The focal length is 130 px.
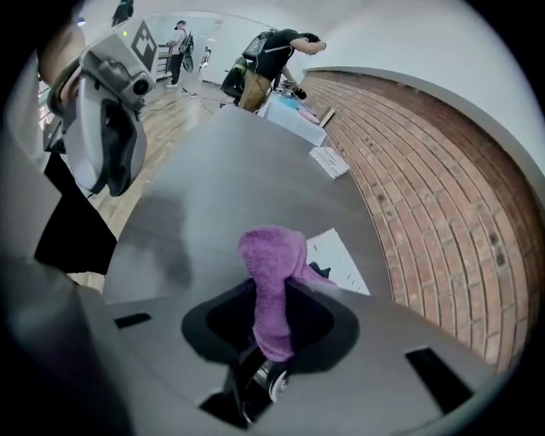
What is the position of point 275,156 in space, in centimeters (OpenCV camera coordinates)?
(1.6, -19.9, 40.8)

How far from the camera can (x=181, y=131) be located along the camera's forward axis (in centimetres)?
128.9

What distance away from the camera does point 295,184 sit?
0.38m

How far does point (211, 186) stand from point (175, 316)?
0.23m

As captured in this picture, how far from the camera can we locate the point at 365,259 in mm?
364

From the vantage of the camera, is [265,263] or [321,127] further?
[321,127]

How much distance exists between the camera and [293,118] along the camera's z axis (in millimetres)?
961

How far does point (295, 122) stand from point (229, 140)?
93.6 centimetres

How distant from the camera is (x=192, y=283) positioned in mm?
155

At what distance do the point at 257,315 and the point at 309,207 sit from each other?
30.7 centimetres

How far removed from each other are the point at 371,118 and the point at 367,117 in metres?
0.05

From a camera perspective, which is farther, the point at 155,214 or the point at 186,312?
the point at 155,214

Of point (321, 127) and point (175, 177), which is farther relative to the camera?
point (321, 127)

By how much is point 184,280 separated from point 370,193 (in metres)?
0.81

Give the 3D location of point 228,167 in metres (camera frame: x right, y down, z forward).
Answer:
(-0.102, -0.116, 0.292)

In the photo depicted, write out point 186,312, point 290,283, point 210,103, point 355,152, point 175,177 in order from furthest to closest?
point 210,103
point 355,152
point 175,177
point 186,312
point 290,283

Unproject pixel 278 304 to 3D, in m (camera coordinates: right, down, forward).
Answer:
(0.006, 0.069, 0.088)

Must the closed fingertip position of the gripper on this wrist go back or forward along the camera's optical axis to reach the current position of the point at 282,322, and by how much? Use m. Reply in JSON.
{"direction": "back", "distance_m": 0.021}

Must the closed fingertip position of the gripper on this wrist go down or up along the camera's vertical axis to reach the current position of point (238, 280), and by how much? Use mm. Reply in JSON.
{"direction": "down", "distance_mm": 49}

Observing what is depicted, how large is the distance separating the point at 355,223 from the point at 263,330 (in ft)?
1.60

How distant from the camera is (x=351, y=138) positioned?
2.532ft

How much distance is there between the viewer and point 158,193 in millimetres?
188

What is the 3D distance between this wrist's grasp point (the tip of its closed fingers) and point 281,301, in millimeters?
27

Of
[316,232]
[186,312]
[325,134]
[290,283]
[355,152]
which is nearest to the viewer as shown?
[290,283]

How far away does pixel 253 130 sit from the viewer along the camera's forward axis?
441 mm

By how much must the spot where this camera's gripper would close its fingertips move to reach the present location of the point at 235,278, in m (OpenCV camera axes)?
(-0.048, 0.046, 0.079)

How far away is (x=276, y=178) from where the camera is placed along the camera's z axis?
1.146ft
